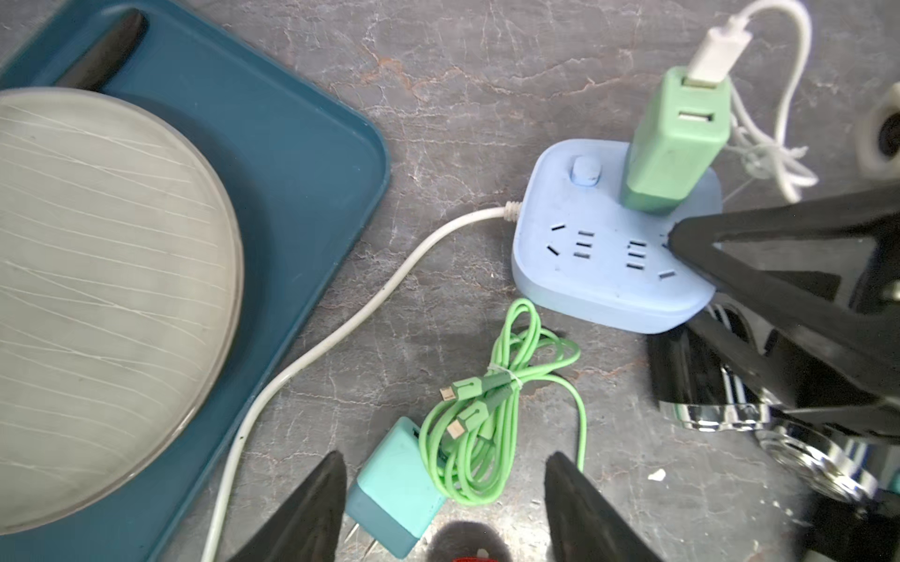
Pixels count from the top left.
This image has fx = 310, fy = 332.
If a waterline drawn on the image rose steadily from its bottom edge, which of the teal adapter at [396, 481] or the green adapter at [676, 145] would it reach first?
the teal adapter

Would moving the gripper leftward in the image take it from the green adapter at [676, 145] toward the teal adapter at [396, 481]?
yes

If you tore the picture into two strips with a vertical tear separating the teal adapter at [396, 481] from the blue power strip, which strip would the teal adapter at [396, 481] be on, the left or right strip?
left

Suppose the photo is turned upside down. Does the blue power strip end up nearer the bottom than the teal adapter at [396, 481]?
yes

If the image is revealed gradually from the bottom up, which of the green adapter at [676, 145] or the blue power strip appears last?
the green adapter

